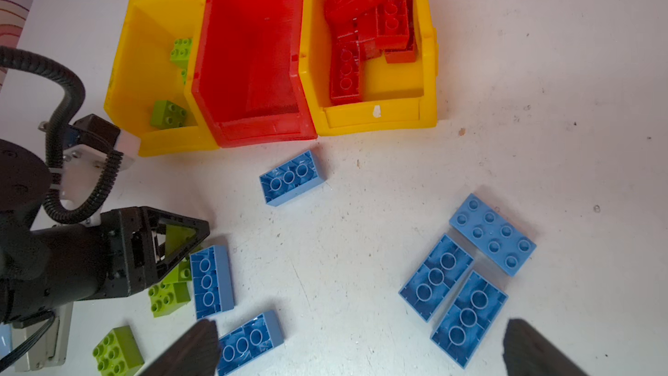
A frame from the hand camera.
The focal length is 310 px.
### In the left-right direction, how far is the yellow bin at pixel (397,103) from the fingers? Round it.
Right by 4 cm.

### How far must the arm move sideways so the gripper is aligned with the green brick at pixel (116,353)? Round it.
Left by 26 cm.

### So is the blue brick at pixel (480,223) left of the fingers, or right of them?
Right.

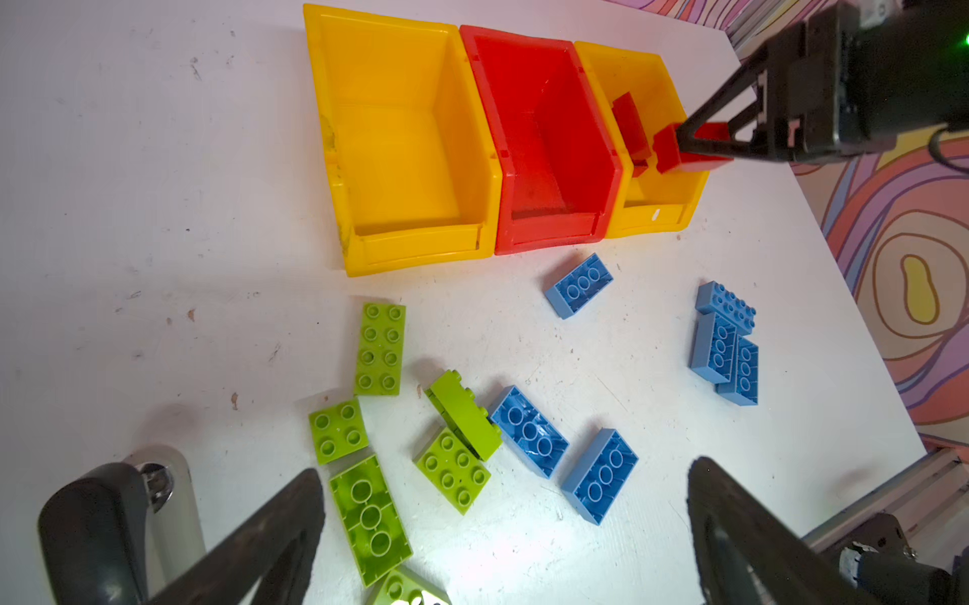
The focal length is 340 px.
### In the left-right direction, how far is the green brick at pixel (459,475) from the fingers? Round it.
Left by 2 cm.

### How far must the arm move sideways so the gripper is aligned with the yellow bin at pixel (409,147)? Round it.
Left by 7 cm.

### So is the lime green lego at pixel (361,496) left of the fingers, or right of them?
Left.

